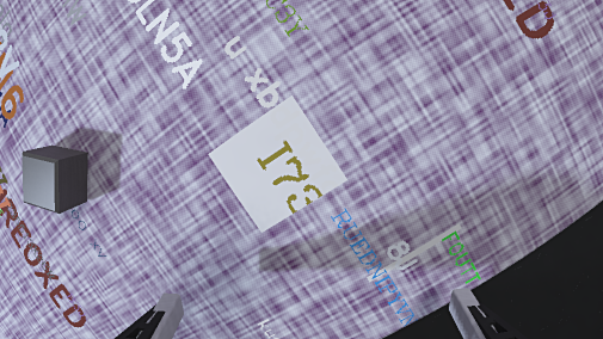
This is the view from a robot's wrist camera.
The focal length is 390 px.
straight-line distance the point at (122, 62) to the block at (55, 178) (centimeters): 6.0
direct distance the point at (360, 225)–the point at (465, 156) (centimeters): 5.2
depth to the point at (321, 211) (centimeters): 16.0
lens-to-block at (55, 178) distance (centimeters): 14.6
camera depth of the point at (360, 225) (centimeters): 15.9
